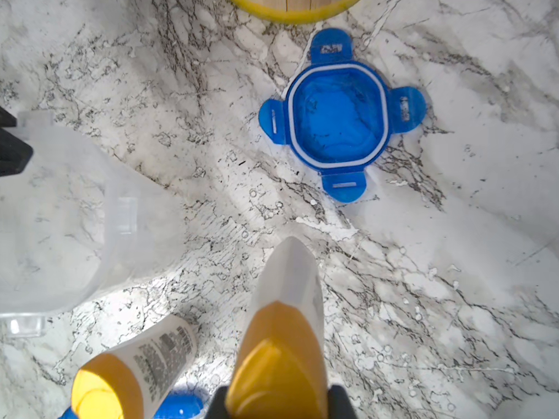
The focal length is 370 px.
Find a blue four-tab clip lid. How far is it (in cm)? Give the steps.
Pixel: (339, 115)
Opposite edges: (302, 161), (374, 71)
Apparent size = √((374 - 302)² + (161 - 71)²) = 115 px
True size ≈ 8.6 cm
Distance = focal length · true size / apparent size = 370 · 8.6 / 115 = 27.7 cm
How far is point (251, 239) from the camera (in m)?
0.292
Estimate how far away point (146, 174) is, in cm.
29.8
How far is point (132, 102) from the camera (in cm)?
30.5
